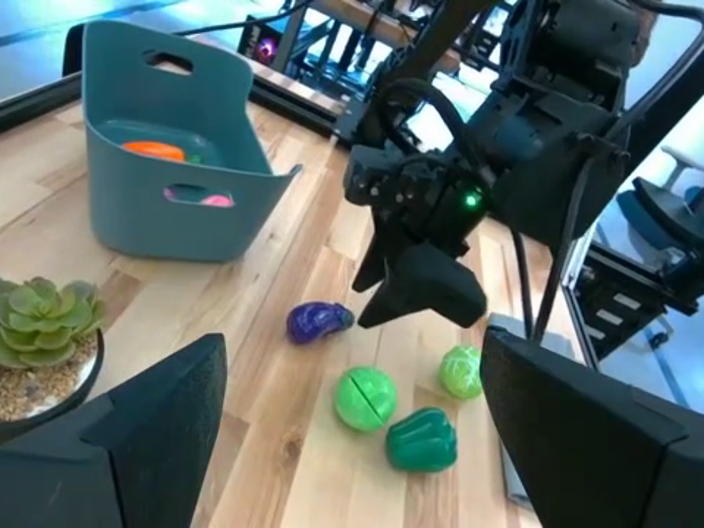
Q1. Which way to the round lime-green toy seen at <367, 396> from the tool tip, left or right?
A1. Right.

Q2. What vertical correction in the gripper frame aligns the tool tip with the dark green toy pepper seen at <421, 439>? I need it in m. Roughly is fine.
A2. 0.19 m down.

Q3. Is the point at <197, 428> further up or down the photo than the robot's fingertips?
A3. Down.

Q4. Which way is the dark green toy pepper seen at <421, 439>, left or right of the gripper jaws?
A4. Right.

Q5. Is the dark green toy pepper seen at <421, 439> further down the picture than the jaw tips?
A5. Yes.

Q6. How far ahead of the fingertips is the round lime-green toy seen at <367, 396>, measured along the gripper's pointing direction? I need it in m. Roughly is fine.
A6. Around 0.22 m.

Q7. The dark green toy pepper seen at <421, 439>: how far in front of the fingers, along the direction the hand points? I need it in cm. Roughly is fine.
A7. Around 20 cm.

